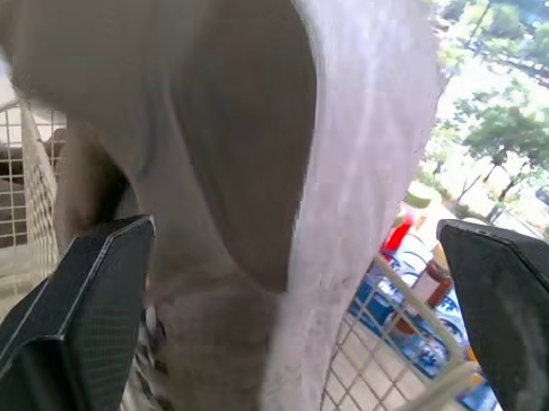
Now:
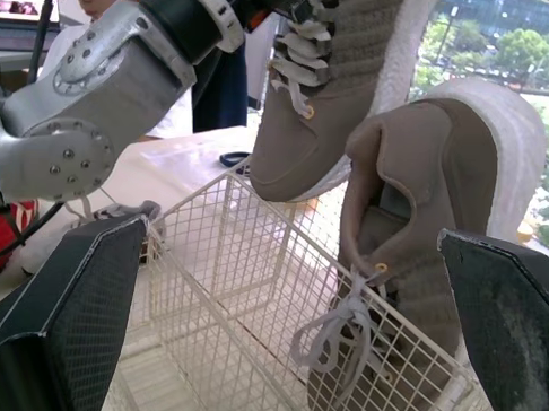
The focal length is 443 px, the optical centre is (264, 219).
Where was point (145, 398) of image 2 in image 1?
out of view
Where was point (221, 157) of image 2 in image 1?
hidden
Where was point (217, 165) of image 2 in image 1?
hidden
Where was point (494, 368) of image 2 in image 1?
on the gripper
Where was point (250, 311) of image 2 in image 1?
hidden
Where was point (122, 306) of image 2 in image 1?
on the gripper
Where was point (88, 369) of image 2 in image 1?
on the gripper
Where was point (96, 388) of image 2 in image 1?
on the gripper
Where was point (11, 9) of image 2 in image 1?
out of view
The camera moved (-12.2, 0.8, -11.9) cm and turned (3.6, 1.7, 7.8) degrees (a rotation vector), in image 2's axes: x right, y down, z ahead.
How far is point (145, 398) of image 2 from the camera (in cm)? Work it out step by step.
In image 1: out of view, so can't triangulate
Estimated depth ≈ 36.5 cm
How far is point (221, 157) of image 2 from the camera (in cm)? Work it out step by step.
In image 1: hidden, so can't triangulate
Estimated depth ≈ 75.8 cm
